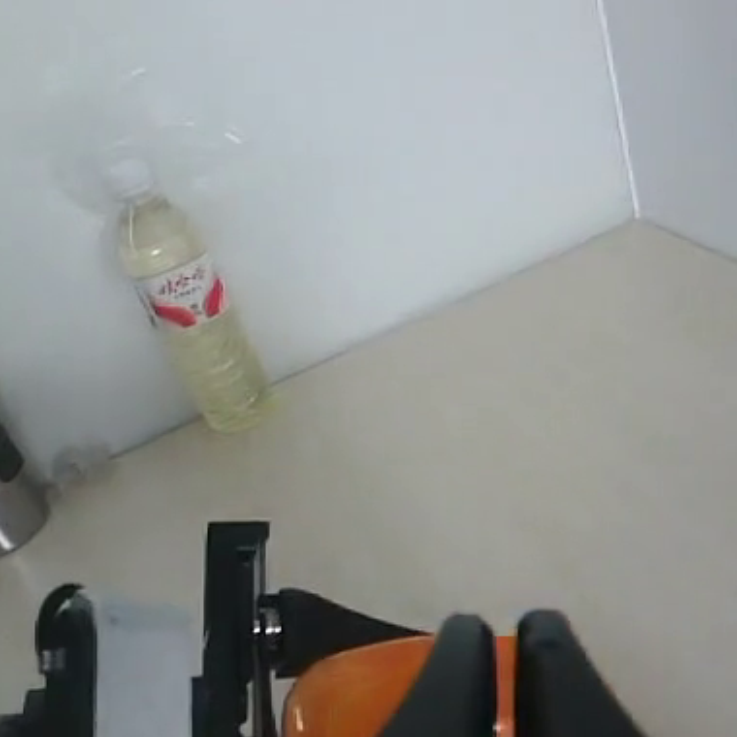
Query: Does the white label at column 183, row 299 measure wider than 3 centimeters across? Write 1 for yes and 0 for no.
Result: 1
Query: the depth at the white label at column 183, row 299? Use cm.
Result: Depth: 73.6 centimeters.
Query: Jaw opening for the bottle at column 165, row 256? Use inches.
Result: 2.3 inches wide.
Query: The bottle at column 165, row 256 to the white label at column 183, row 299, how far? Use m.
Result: The distance is about 0.035 meters.
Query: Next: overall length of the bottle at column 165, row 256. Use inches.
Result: Estimated 9.2 inches.
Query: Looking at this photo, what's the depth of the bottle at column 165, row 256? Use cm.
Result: 72.0 centimeters.
